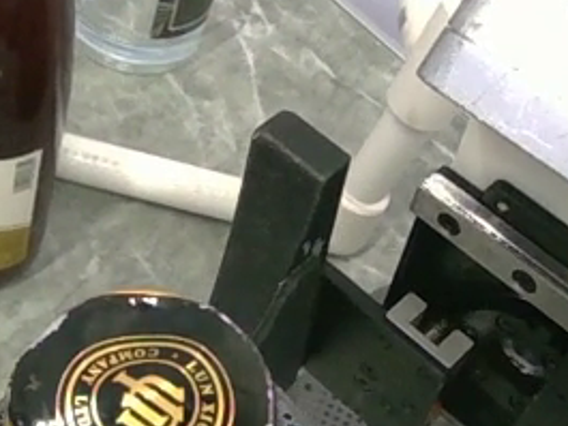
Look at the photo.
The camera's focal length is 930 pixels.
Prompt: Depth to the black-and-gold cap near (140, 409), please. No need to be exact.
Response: The camera is 4 in from the black-and-gold cap near (140, 409).

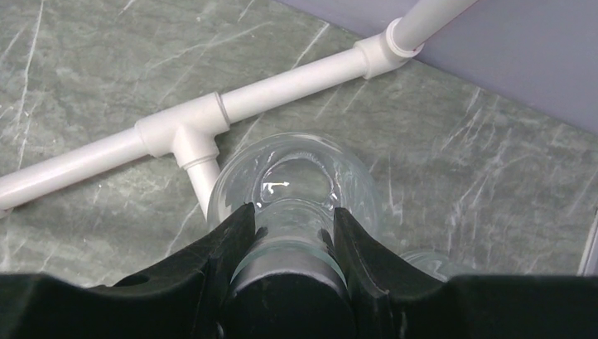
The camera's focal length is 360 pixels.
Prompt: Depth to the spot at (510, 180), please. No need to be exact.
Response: The camera is 14 in from the spot at (510, 180).

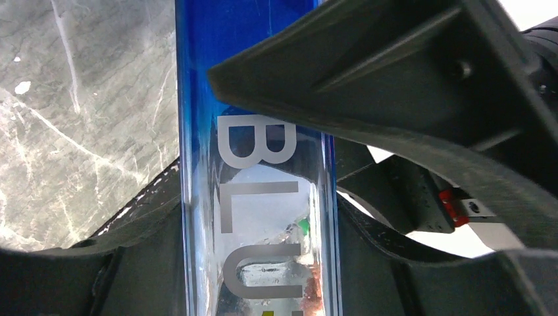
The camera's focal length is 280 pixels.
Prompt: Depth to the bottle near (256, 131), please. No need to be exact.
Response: The camera is 4 in from the bottle near (256, 131).

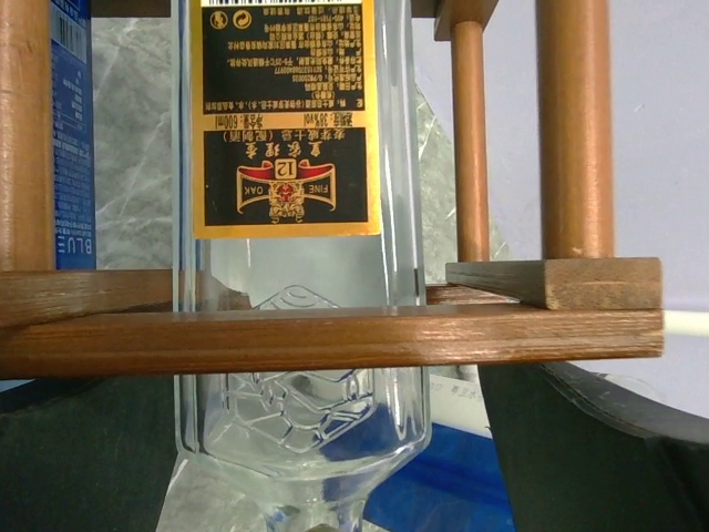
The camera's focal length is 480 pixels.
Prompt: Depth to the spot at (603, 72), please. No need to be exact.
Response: The camera is 3 in from the spot at (603, 72).

